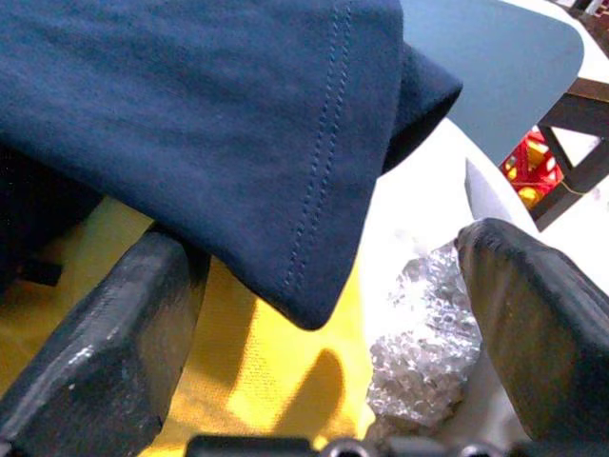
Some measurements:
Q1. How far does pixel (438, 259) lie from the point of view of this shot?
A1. about 6.2 in

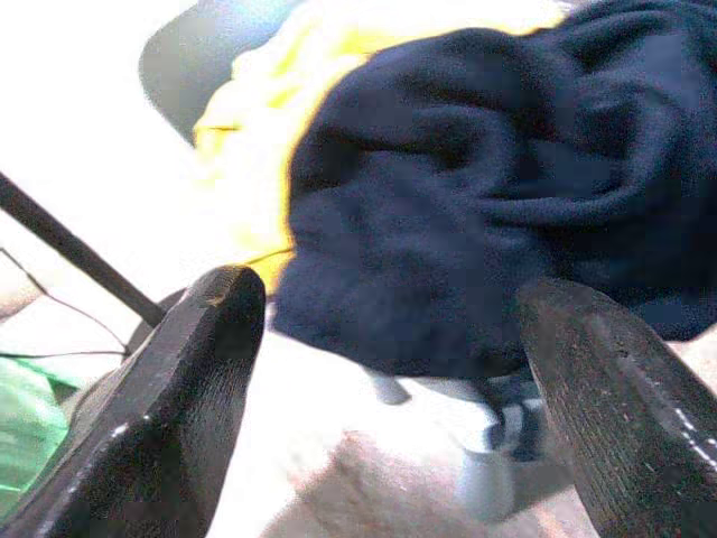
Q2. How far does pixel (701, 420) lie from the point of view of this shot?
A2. about 2.2 in

